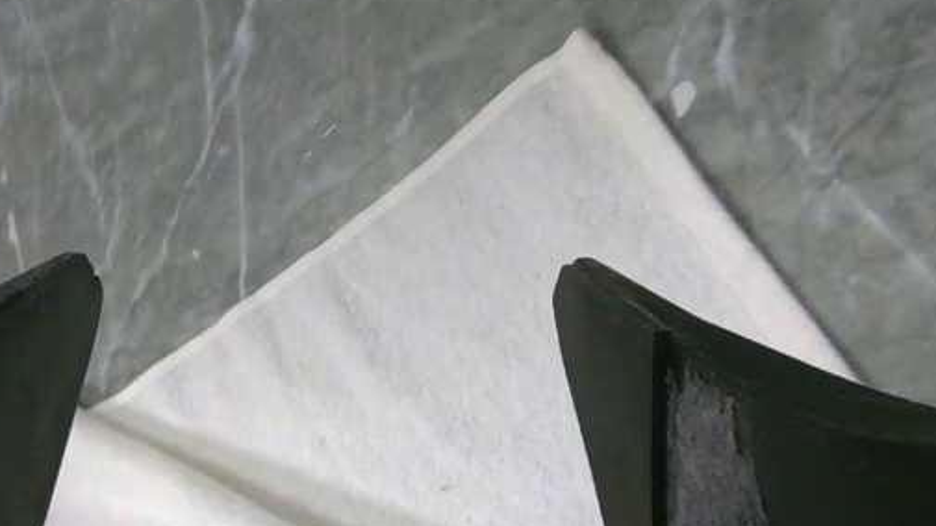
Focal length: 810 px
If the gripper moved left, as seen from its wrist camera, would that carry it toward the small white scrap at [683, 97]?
No.
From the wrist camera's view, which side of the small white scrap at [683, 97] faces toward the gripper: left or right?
Left.
